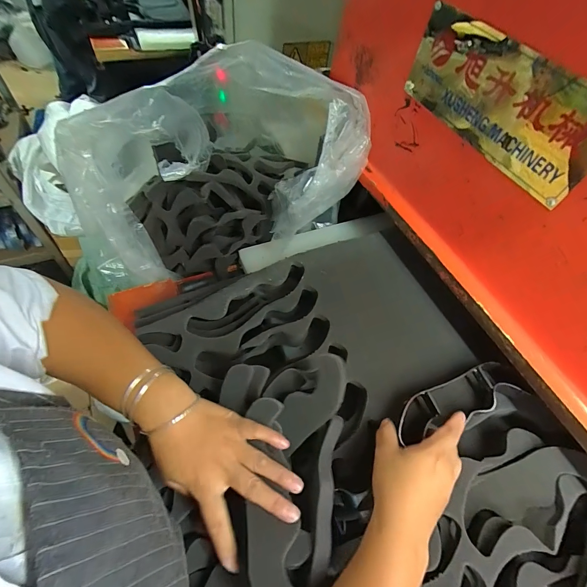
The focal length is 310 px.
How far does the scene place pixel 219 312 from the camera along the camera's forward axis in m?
0.482

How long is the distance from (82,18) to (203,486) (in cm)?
129.5

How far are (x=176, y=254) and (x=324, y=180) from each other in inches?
11.83

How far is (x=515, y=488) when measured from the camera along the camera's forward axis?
38.6cm

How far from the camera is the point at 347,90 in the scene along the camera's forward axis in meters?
0.548

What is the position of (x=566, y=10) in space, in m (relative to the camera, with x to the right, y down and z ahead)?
(0.249, -0.259, 0.285)

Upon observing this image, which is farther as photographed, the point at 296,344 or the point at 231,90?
the point at 231,90

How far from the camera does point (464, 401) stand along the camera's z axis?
0.441 m

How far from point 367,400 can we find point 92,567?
12.90 inches

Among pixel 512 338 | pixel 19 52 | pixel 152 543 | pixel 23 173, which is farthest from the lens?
pixel 19 52

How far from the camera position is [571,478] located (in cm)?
38.1

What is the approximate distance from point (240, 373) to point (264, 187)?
383 mm

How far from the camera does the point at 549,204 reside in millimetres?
341

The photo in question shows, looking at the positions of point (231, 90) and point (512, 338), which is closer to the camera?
point (512, 338)

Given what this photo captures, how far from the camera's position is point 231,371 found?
0.397 meters

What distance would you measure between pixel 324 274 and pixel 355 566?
0.371 meters

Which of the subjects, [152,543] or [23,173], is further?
[23,173]

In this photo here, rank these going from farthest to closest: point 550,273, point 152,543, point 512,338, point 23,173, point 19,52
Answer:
point 19,52 > point 23,173 > point 512,338 > point 550,273 > point 152,543

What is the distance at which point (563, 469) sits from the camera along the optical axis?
15.13 inches

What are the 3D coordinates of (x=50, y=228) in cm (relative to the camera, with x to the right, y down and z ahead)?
(-81.0, -21.9, 104.7)

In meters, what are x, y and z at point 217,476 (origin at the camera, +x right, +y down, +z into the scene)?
(-0.075, 0.181, 0.310)

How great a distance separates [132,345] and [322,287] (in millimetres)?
290

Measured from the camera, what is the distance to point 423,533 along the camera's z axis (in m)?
0.292
